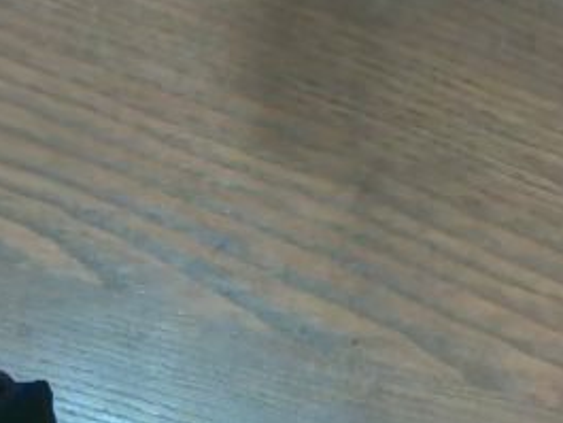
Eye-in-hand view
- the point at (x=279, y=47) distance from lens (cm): 31
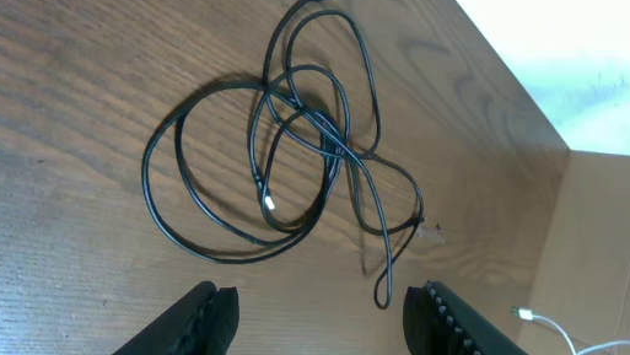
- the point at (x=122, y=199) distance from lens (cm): 29
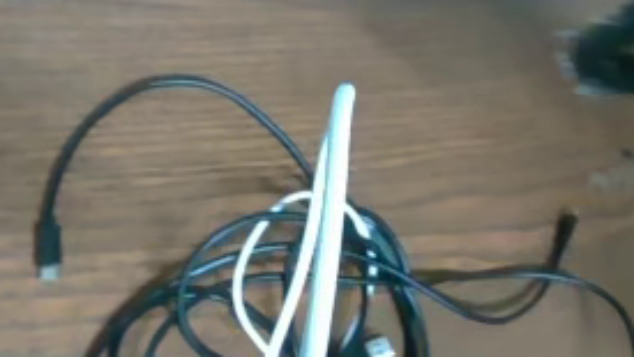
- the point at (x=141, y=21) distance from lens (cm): 42
